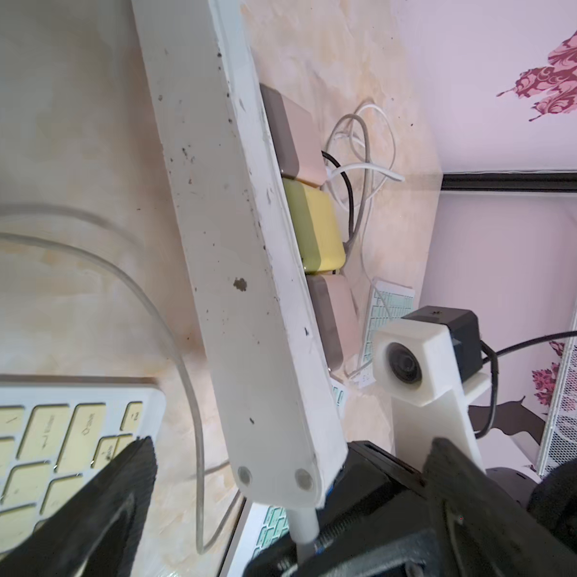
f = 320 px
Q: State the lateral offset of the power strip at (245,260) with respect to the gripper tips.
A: 0.014 meters left
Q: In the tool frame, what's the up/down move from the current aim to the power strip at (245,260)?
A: 0.042 meters up
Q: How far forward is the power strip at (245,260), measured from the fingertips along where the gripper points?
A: 0.041 meters
